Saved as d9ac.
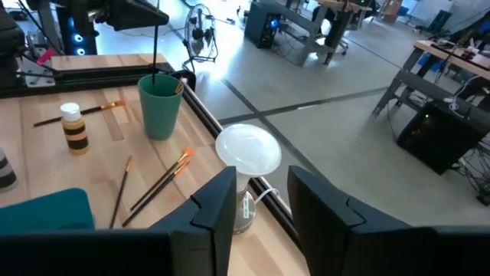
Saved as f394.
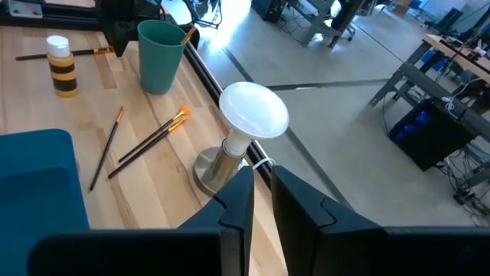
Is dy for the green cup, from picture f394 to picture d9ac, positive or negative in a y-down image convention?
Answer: Positive.
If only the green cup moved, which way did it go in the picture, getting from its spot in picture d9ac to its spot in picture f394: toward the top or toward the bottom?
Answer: Toward the top.
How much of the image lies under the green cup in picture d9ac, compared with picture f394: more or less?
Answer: Less.
